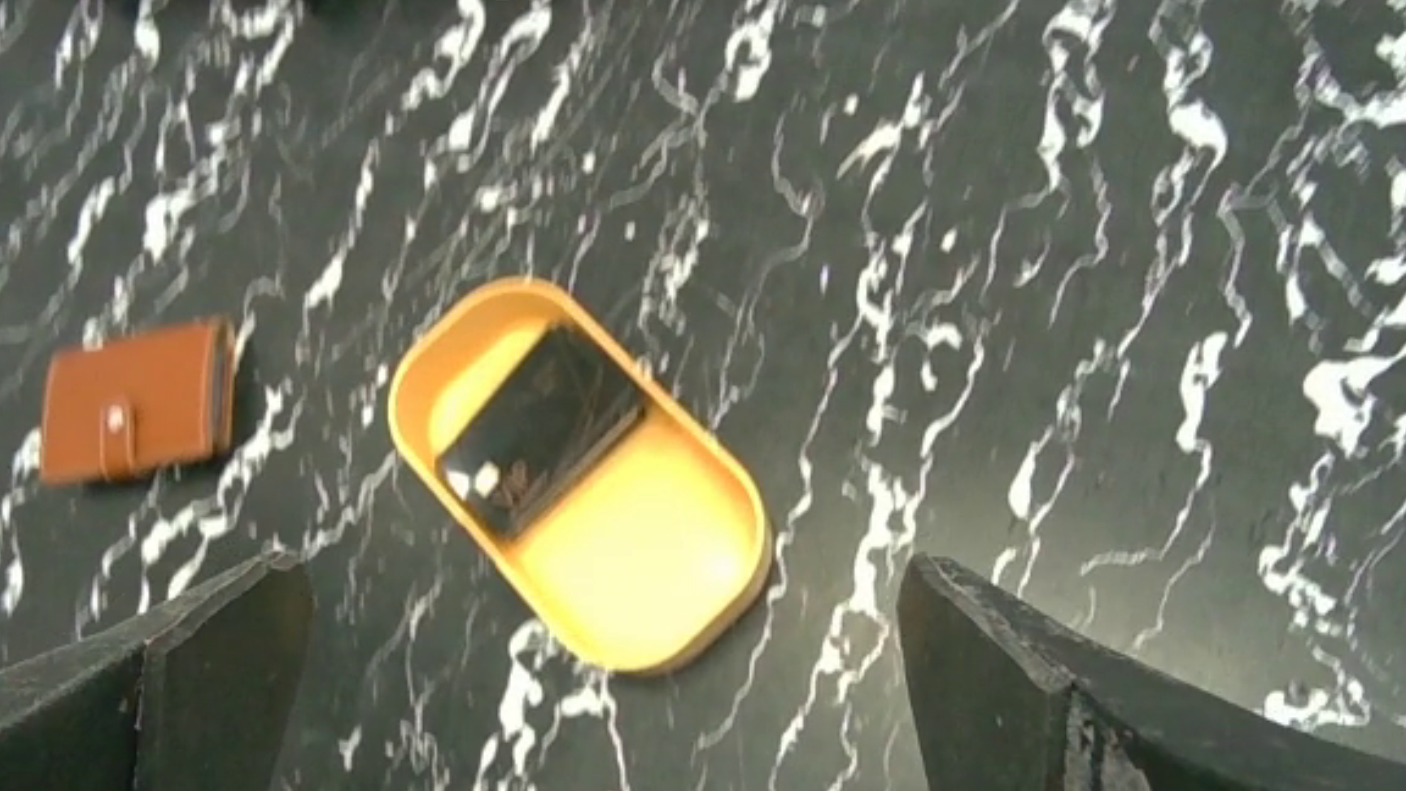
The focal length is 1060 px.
Whats the length of the black credit card at x=562, y=408
Answer:
3.7in
how far is it the black credit card at x=562, y=408 to the tan tray at x=633, y=567
Answer:
3.1in
Estimate the camera's range to the black credit card at x=562, y=408.
Answer:
19.0in
What's the camera depth reading for the tan tray at x=633, y=567?
Answer:
18.6in
